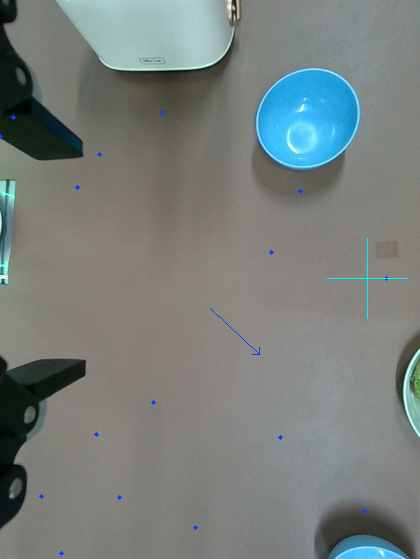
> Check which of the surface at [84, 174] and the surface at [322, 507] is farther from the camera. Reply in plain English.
The surface at [84, 174] is the more distant one.
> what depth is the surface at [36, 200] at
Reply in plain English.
24.2in, roughly.
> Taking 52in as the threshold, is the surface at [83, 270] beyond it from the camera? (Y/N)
N
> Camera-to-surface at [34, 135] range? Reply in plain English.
Looks like 5.0in.
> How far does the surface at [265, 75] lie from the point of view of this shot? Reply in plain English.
Estimated at 20.5in.
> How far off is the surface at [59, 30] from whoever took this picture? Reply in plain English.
Around 23.7in.
